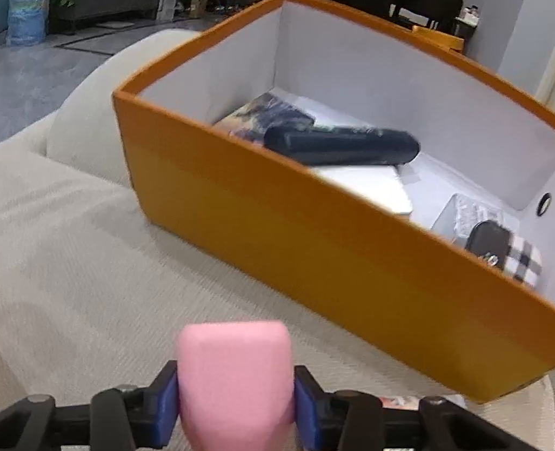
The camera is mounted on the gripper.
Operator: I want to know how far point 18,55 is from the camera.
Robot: about 192.2 centimeters
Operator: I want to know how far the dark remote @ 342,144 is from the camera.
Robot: about 30.9 centimeters
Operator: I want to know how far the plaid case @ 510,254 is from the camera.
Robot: about 24.0 centimeters
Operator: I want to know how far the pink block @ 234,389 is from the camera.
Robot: about 11.5 centimeters
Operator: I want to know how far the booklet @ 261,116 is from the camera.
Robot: about 34.6 centimeters
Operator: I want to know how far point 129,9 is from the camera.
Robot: about 289.3 centimeters
